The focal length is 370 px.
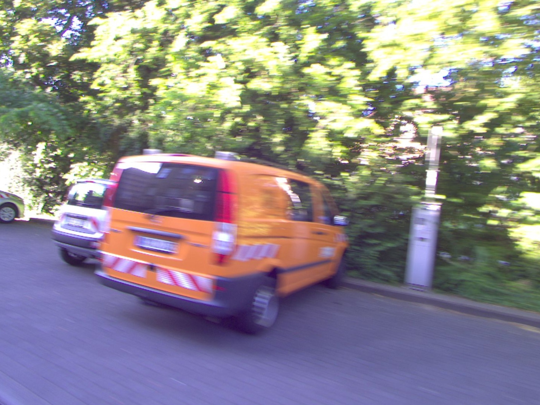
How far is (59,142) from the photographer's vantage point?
10027 millimetres

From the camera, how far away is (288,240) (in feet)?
15.3

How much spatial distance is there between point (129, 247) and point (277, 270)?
177cm

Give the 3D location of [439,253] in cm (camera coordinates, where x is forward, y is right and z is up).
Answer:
(900, 402, -117)

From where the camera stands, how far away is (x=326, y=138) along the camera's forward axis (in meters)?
8.25

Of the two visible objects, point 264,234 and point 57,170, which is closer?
point 264,234

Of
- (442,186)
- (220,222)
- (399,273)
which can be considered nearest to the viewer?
(220,222)

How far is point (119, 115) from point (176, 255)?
319 inches

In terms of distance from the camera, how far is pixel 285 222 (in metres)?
4.56

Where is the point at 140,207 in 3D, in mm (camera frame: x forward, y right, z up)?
(4521, -1593, -62)

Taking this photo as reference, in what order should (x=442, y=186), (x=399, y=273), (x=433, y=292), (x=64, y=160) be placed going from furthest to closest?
(x=64, y=160), (x=442, y=186), (x=399, y=273), (x=433, y=292)

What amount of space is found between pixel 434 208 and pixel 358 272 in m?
1.99

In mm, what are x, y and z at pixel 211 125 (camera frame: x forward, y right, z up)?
(9421, -1474, 1849)

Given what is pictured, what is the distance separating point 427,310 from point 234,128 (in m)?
5.43

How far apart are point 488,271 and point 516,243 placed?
90.0 inches

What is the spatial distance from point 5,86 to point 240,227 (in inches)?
371

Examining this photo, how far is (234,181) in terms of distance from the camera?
3.60 meters

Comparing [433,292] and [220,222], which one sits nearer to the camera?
[220,222]

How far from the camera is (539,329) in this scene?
584 centimetres

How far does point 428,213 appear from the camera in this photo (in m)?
7.52

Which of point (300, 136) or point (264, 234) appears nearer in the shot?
point (264, 234)

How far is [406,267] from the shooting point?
8987 mm

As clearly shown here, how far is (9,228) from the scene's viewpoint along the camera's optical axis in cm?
1085
